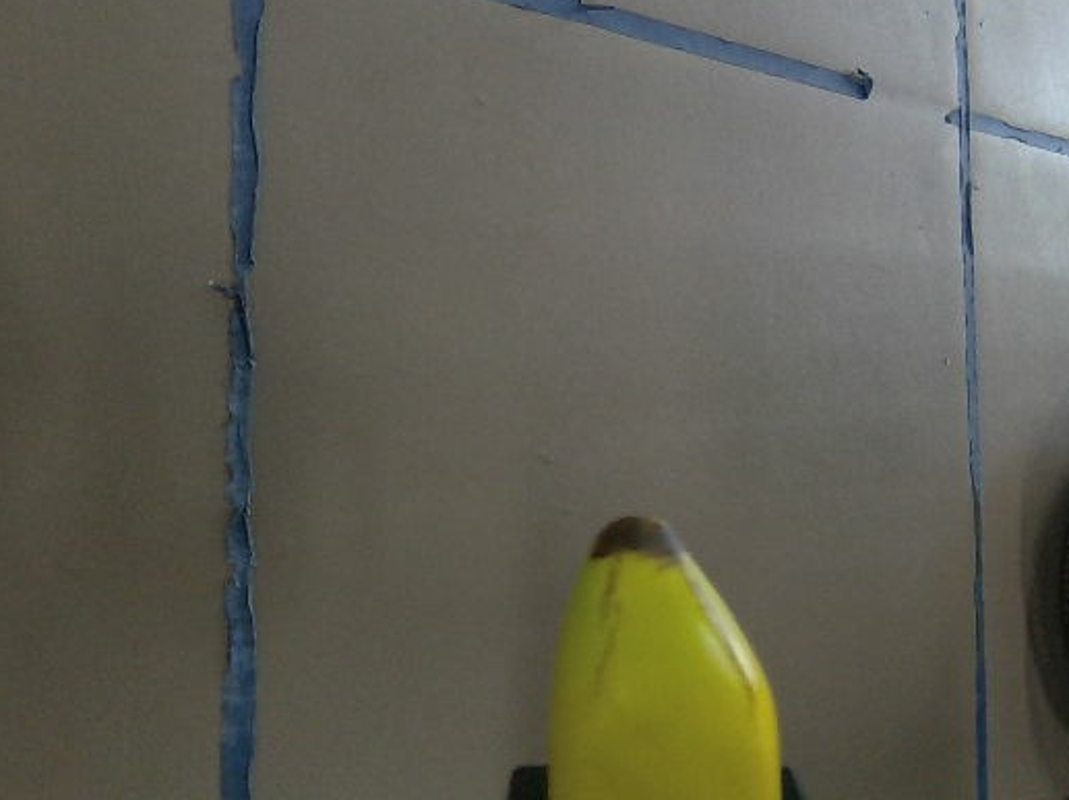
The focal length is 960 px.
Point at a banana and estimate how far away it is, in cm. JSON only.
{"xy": [662, 705], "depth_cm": 12.7}
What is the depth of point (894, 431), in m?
0.474
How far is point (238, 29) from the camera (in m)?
0.277
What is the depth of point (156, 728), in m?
0.255
